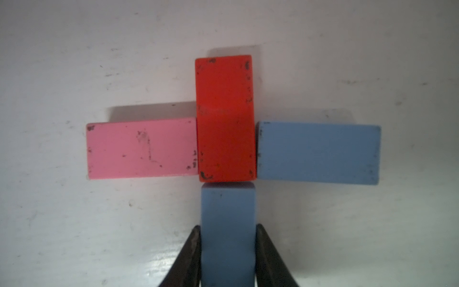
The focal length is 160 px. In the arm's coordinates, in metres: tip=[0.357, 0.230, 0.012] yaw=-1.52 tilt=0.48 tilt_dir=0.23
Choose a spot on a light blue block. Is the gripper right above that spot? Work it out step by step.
Light blue block: at (318, 152)
Where the gripper would land: (229, 233)
Offset right in the picture ≈ 0.045 m
Offset up in the picture ≈ 0.046 m
Picture right, in the arm's axes = (cos(yaw), sin(yaw)) = (cos(-1.52), sin(-1.52)) = (0.051, -0.999)
Picture up, in the arm's axes = (-sin(yaw), cos(yaw)) = (0.999, 0.051)
Move = offset right × picture right + offset up × picture up = 0.045 × (0.051, -0.999) + 0.046 × (0.999, 0.051) = (0.048, -0.043) m
Goal = tip + move = (0.357, 0.230) + (0.048, -0.043) = (0.405, 0.187) m
Length of the move = √(0.048² + (-0.043)²) = 0.064 m
Lined up (within 0.02 m)? 0.064 ≥ 0.02, so no
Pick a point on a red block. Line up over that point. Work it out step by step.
Red block: at (224, 116)
Where the gripper would land: (229, 233)
Offset right in the picture ≈ -0.002 m
Offset up in the picture ≈ 0.063 m
Picture right, in the arm's axes = (cos(yaw), sin(yaw)) = (cos(-1.52), sin(-1.52)) = (0.051, -0.999)
Picture up, in the arm's axes = (-sin(yaw), cos(yaw)) = (0.999, 0.051)
Move = offset right × picture right + offset up × picture up = -0.002 × (0.051, -0.999) + 0.063 × (0.999, 0.051) = (0.063, 0.005) m
Goal = tip + move = (0.357, 0.230) + (0.063, 0.005) = (0.420, 0.235) m
Length of the move = √(0.063² + 0.005²) = 0.063 m
Lined up already (within 0.02 m)? 0.063 ≥ 0.02, so no
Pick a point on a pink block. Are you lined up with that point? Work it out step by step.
Pink block: at (141, 149)
Where the gripper would land: (229, 233)
Offset right in the picture ≈ -0.045 m
Offset up in the picture ≈ 0.046 m
Picture right, in the arm's axes = (cos(yaw), sin(yaw)) = (cos(-1.52), sin(-1.52)) = (0.051, -0.999)
Picture up, in the arm's axes = (-sin(yaw), cos(yaw)) = (0.999, 0.051)
Move = offset right × picture right + offset up × picture up = -0.045 × (0.051, -0.999) + 0.046 × (0.999, 0.051) = (0.044, 0.047) m
Goal = tip + move = (0.357, 0.230) + (0.044, 0.047) = (0.401, 0.277) m
Length of the move = √(0.044² + 0.047²) = 0.064 m
Lined up (within 0.02 m)? 0.064 ≥ 0.02, so no
